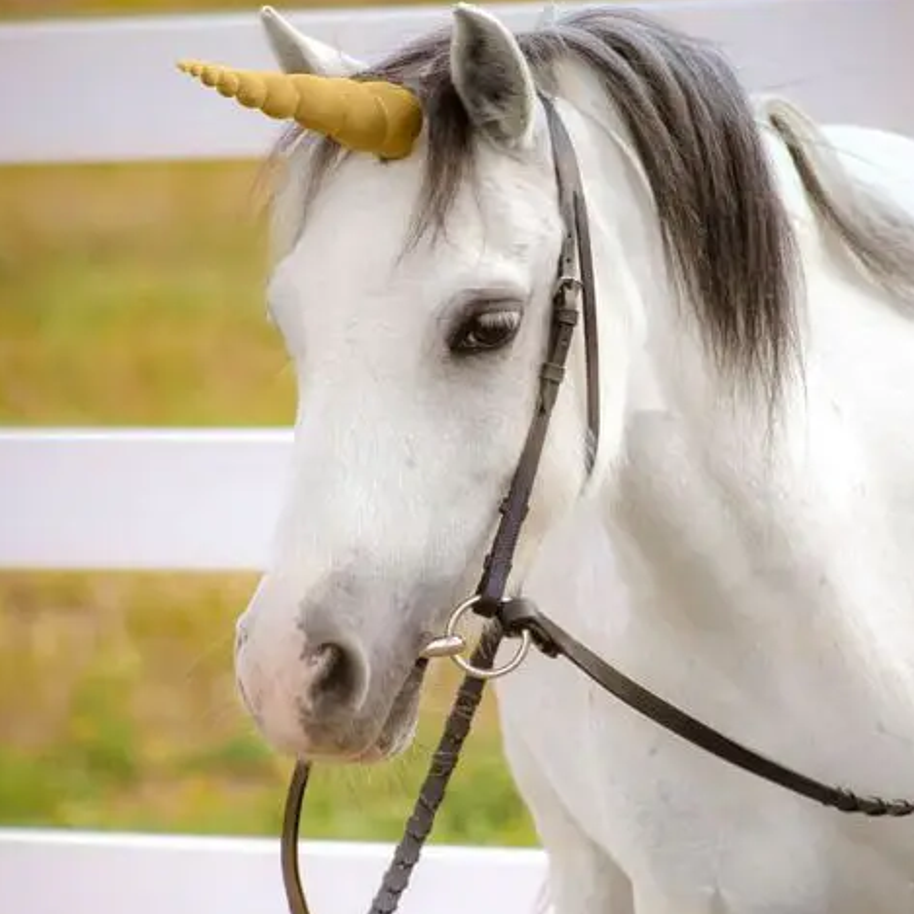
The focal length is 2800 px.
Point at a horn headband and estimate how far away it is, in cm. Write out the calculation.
Position in the image: (324, 106)
Endpoints: (178, 67), (419, 129)
Size in pixels = √((419 − 178)² + (129 − 67)²) = 249 px
True size ≈ 18.0 cm
Depth = focal length × true size ÷ size in pixels = 2800 × 18.0 ÷ 249 = 202.4 cm
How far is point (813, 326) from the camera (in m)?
2.280
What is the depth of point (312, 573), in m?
1.959
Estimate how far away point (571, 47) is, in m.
2.165
